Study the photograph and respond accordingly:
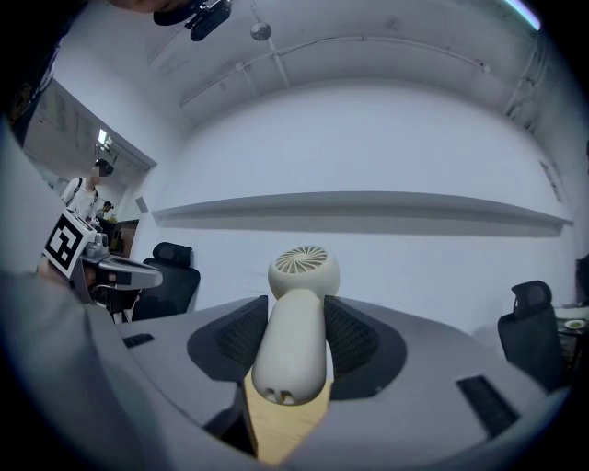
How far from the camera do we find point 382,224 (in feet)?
2.08

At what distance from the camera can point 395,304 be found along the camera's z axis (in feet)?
1.71

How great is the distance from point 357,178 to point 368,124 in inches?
18.49

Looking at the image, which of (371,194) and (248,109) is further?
(248,109)

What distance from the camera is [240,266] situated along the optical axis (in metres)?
0.80

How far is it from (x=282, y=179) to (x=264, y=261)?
46.2 cm

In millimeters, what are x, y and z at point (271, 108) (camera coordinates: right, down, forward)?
(-251, -1207, 1078)

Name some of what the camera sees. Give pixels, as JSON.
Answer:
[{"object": "cream fan", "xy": [294, 341]}]

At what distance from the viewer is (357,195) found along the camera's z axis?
0.60 m

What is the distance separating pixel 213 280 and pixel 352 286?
87.0 centimetres

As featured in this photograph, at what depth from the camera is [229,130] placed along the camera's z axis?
3.800ft

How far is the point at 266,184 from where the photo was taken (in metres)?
0.73

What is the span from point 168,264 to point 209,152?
3.530ft

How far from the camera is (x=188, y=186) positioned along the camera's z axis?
3.394 feet

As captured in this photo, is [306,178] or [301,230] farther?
[301,230]

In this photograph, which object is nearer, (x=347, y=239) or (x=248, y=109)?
(x=347, y=239)

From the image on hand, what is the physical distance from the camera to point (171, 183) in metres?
1.22

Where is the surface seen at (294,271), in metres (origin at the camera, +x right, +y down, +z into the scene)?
(-0.002, 0.036, 0.121)
